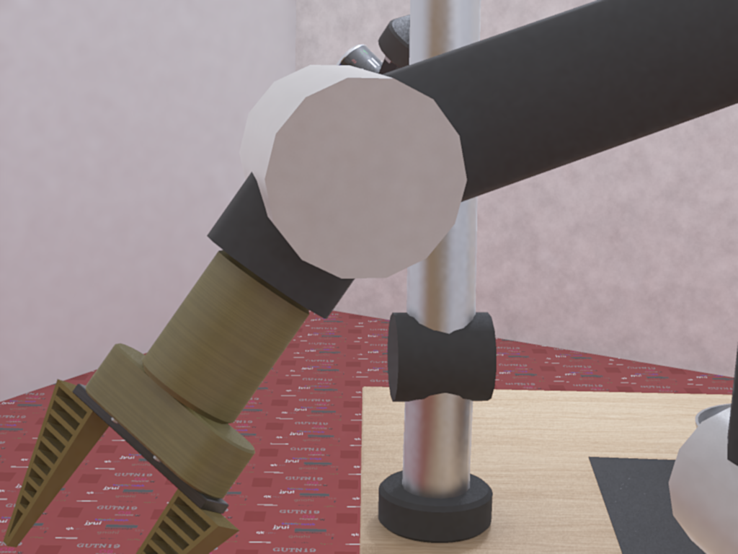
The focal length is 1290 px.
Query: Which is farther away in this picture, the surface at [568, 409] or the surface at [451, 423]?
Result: the surface at [568, 409]
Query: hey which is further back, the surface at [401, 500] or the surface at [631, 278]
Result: the surface at [631, 278]
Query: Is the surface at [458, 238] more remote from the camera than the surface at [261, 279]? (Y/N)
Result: Y
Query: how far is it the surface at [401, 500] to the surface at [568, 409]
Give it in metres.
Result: about 0.436 m
